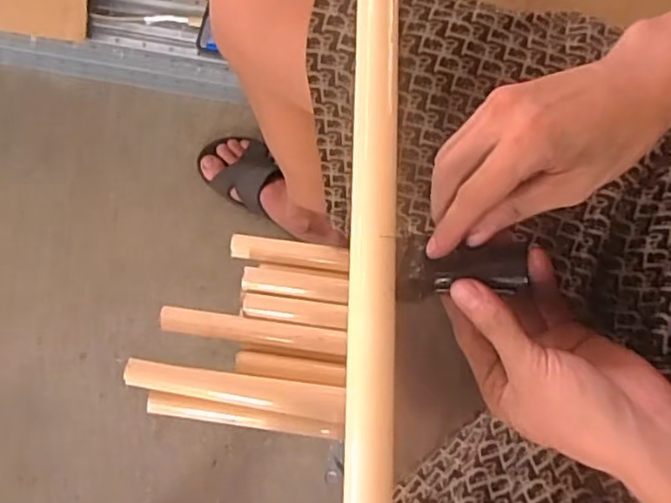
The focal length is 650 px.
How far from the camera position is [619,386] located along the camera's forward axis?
1.135ft

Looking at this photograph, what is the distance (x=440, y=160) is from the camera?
14.77 inches

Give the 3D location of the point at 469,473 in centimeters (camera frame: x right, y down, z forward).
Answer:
(9.2, 15.4, 45.5)

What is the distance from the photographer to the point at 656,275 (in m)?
0.411

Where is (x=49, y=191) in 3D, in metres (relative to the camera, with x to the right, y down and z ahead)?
(-0.409, -0.085, 0.902)

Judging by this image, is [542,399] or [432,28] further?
[432,28]

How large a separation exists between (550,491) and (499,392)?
7.6 cm

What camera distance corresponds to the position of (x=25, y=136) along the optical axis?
3.021ft

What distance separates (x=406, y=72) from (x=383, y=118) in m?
0.034

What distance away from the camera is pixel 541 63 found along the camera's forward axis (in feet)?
1.429

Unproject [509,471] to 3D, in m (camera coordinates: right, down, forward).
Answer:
(0.115, 0.146, 0.440)

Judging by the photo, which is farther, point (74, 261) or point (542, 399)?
point (74, 261)

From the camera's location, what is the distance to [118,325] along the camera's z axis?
2.873ft

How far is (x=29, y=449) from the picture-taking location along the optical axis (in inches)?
33.26

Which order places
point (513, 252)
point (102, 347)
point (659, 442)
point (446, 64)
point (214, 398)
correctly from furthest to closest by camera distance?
point (102, 347), point (214, 398), point (446, 64), point (513, 252), point (659, 442)

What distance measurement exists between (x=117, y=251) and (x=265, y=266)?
10.62 inches

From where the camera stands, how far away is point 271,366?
706 millimetres

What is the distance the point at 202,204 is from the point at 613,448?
705 mm

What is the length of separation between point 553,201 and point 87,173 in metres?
0.735

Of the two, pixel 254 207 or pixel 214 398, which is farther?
pixel 254 207

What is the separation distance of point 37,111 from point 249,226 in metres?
0.360

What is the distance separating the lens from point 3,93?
3.068 feet

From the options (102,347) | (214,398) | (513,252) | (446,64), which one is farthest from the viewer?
(102,347)
